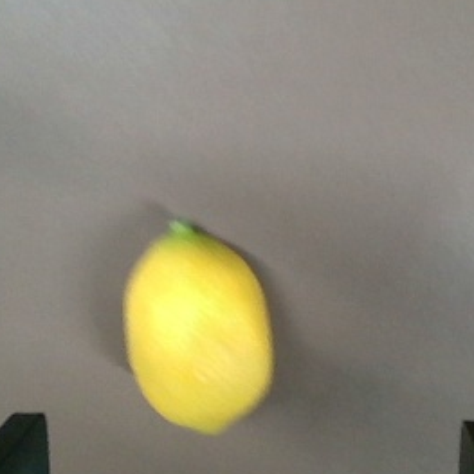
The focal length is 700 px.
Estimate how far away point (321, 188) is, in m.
0.34
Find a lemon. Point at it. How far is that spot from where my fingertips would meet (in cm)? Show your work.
Where the fingertips would meet: at (255, 453), depth ≈ 16.4 cm
Lemon: at (197, 328), depth ≈ 28.5 cm
Forward = object depth - fingertip depth = 28.5 - 16.4 = 12.1 cm
Right of the fingertips ≈ -3.1 cm
Down from the fingertips ≈ -0.6 cm
Distance = sqrt(forward^2 + right^2 + down^2) = sqrt(12.1^2 + (-3.1)^2 + (-0.6)^2) = 12.5 cm
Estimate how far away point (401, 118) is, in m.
0.34
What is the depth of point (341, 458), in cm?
36.4
